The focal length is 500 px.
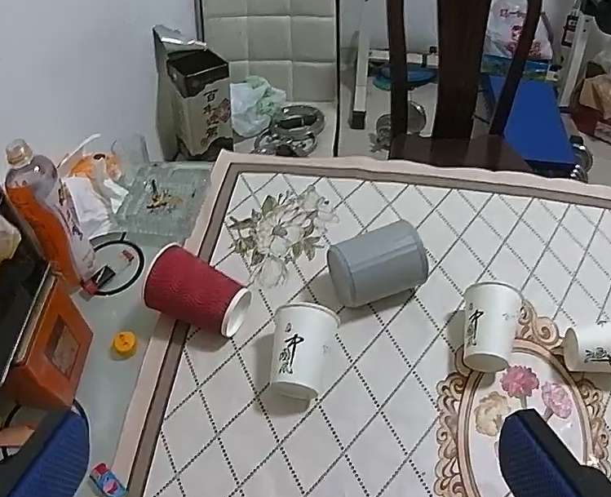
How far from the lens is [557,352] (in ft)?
1.866

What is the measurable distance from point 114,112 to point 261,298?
59.8 centimetres

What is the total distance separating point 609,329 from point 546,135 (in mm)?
1433

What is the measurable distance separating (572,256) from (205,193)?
56.8 cm

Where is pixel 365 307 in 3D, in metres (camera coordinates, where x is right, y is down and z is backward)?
(0.076, 0.074, -0.626)

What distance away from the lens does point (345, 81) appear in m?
2.415

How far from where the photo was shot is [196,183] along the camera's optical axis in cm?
76.1

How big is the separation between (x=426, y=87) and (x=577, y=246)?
6.017 feet

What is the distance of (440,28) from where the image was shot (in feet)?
3.988

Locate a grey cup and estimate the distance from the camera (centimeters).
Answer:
(377, 261), 57.8 centimeters

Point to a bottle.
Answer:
(42, 210)

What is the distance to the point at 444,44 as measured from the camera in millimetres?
1231

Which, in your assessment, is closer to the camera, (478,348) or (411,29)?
(478,348)

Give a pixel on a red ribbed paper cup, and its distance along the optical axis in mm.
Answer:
(195, 290), 564 mm

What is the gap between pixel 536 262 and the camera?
66.7cm

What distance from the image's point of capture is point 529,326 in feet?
1.959

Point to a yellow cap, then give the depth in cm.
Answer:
(124, 345), 58.7 cm

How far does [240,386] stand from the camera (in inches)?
21.89

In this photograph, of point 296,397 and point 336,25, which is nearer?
point 296,397

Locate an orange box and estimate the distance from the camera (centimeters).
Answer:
(46, 349), 48.9 centimeters

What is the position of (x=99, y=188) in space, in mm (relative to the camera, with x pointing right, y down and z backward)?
(-316, -94, -725)

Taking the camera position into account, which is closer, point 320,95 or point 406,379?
point 406,379
